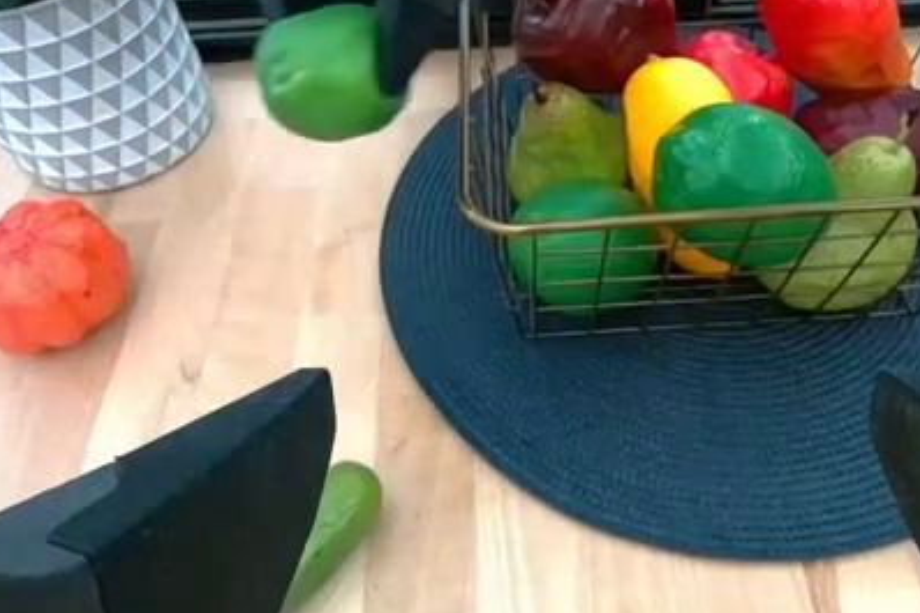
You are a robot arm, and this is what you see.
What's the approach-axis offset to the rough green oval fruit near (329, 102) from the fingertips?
17.0 centimeters
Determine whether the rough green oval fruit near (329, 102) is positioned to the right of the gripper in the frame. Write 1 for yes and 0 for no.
0
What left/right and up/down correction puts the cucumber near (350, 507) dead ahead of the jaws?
left: 8.6 centimeters / down: 13.7 centimeters
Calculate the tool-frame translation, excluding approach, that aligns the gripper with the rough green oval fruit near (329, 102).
left: 8.2 centimeters / up: 2.5 centimeters
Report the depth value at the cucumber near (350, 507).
30.7 centimeters
